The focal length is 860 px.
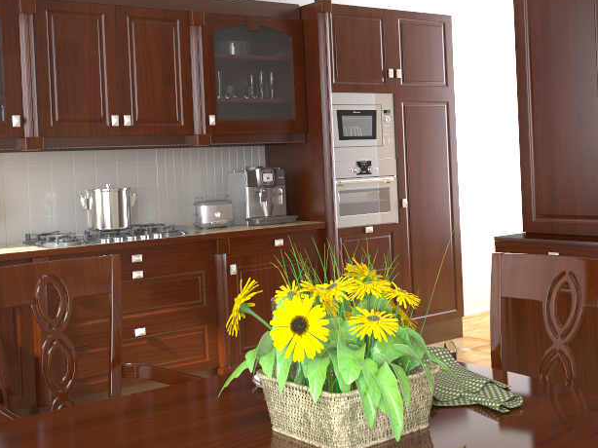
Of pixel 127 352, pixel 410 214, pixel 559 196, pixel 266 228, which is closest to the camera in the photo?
pixel 559 196

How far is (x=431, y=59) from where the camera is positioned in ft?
17.0

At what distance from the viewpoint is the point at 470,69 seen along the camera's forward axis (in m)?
6.19

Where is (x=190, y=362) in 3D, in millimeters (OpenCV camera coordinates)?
(-528, 678, 4334)

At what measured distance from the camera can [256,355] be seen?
126 cm

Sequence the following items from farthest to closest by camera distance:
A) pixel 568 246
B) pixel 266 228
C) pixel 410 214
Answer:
1. pixel 410 214
2. pixel 266 228
3. pixel 568 246

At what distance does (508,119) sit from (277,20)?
248 cm

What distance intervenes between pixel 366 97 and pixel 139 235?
4.94 ft

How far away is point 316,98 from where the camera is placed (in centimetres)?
473

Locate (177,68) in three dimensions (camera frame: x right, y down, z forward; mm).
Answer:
(-611, -786, 4368)

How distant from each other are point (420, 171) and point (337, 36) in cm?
98

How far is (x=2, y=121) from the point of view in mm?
3894

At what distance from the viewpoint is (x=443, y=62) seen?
5.25m

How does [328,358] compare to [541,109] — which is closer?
[328,358]

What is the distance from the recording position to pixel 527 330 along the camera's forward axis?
11.4 ft

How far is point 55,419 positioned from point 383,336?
579 millimetres

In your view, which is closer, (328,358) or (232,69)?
(328,358)

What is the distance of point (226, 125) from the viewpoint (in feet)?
14.8

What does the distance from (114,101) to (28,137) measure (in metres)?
0.46

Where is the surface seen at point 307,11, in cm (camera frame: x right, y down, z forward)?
(5, -118, 474)

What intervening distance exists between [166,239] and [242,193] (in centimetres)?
71

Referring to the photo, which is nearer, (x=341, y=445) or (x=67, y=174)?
(x=341, y=445)

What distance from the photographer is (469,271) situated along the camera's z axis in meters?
6.23
